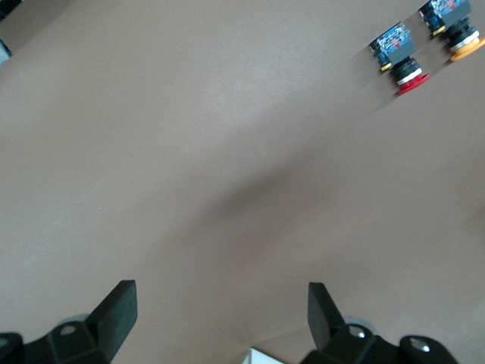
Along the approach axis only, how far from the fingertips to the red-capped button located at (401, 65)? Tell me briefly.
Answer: The red-capped button located at (401, 65) is 21.8 centimetres ahead.
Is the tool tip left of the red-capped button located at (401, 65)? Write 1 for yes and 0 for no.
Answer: 1
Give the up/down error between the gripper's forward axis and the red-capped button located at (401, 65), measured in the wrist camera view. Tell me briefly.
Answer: A correction of 18.2 centimetres up.
